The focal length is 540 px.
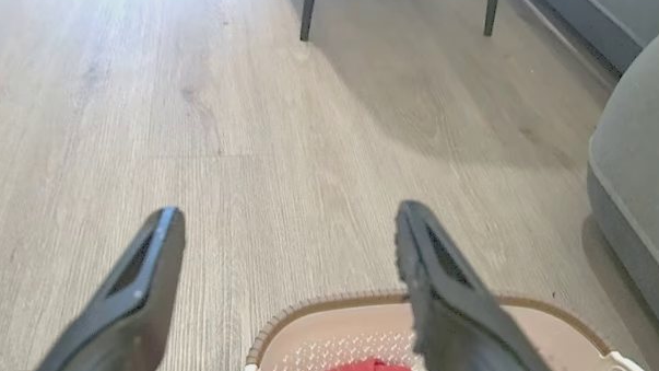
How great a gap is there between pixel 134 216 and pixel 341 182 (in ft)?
0.936

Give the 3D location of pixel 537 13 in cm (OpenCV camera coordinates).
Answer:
(46.3, -38.6, 118.7)

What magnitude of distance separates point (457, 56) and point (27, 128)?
0.764m

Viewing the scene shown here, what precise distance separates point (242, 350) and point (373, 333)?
0.164 meters

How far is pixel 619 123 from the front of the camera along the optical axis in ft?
1.988

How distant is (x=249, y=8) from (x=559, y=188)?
0.689 m

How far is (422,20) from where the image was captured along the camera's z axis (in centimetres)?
111.7

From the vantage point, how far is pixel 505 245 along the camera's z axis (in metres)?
0.719

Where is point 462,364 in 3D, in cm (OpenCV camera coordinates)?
(1.9, 2.6, 8.1)

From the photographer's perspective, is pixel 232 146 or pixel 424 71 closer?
pixel 232 146

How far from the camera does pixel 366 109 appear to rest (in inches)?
35.01

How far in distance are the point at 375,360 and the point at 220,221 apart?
0.938ft

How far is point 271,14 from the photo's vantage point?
3.523ft

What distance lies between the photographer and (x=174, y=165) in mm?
751

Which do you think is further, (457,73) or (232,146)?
(457,73)

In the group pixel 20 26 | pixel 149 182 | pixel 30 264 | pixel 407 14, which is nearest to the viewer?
pixel 30 264

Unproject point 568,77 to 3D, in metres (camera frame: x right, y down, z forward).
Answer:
(0.452, -0.207, 1.016)

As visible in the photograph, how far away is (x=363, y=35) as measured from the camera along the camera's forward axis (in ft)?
3.440

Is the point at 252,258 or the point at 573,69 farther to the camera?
the point at 573,69

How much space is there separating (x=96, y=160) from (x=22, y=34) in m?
0.383

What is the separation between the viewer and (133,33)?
0.967 metres

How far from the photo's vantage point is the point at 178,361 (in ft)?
1.824

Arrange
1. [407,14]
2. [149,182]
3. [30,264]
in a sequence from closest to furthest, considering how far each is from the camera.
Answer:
[30,264], [149,182], [407,14]
